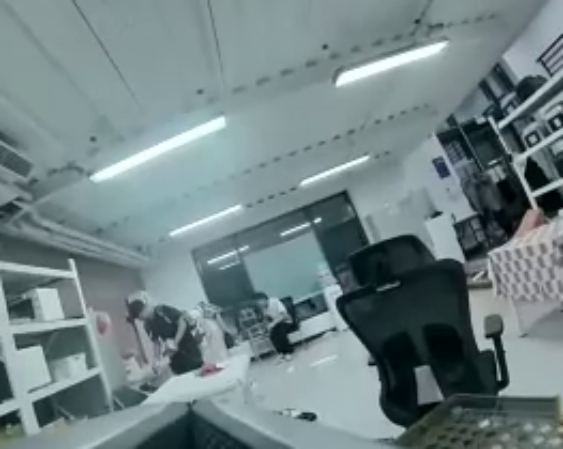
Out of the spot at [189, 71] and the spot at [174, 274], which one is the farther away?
The spot at [174, 274]
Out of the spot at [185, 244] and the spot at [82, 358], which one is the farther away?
The spot at [185, 244]
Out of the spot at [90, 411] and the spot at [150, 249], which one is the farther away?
The spot at [150, 249]
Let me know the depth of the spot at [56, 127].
2.06 metres
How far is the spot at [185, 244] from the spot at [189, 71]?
3.57 metres
